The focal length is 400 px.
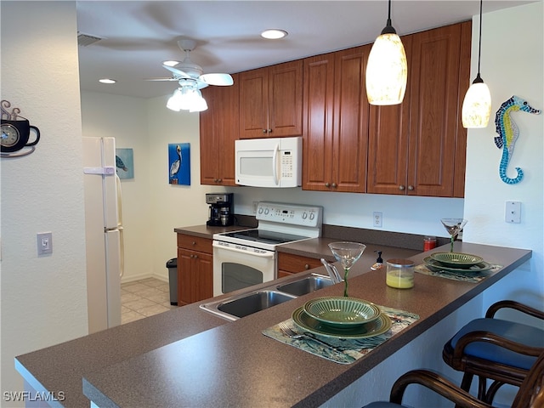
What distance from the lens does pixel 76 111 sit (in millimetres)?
2145

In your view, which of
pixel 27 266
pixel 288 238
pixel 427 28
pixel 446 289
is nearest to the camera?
pixel 446 289

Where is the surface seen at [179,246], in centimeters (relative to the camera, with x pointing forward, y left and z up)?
(402, 93, -43)

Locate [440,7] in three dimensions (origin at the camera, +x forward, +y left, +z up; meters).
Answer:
(2.15, -0.91, 1.06)

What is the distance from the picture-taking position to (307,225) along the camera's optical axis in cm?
350

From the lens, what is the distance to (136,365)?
3.01ft

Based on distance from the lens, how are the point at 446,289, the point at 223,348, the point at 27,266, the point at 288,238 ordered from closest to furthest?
the point at 223,348 → the point at 446,289 → the point at 27,266 → the point at 288,238

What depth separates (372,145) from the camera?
2.79 meters

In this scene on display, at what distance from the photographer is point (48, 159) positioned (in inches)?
81.1

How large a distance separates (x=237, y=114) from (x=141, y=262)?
2.65m

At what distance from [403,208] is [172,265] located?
2486 millimetres

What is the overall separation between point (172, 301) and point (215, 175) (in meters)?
1.49

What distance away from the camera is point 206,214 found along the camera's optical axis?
4.64 metres

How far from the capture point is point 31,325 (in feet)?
6.74

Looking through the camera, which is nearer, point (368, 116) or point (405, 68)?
point (405, 68)

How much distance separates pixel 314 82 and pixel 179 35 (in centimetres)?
107

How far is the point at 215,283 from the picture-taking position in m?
3.58

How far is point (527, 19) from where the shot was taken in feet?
6.99

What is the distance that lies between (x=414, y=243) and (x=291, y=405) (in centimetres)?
244

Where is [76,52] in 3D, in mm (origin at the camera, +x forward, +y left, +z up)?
(2127, 1047, 811)

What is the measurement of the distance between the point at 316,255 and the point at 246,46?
1564 mm

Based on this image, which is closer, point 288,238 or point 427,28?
point 427,28

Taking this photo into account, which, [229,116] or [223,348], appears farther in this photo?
[229,116]
